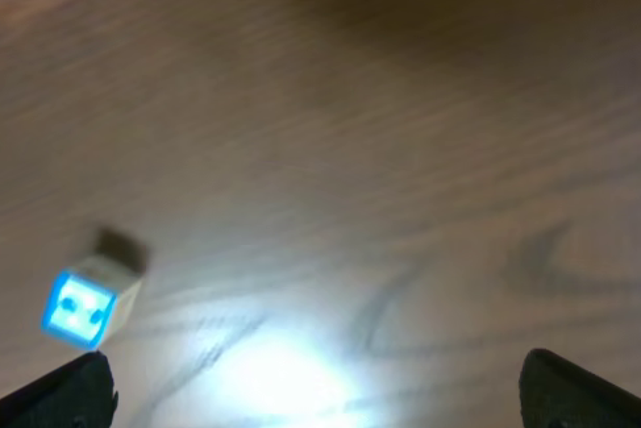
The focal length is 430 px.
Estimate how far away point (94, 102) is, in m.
0.21
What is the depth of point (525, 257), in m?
0.21
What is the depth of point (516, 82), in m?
0.20
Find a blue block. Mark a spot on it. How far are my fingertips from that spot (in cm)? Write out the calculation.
Where the fingertips would meet: at (309, 384), depth: about 9.5 cm
Blue block: at (82, 300), depth: about 19.8 cm
Ahead = object depth - fingertip depth = 19.8 - 9.5 = 10.3 cm
Right of the fingertips: about -10.6 cm
Down from the fingertips: about -0.1 cm
Distance = sqrt(ahead^2 + right^2 + down^2) = sqrt(10.3^2 + (-10.6)^2 + (-0.1)^2) = 14.8 cm
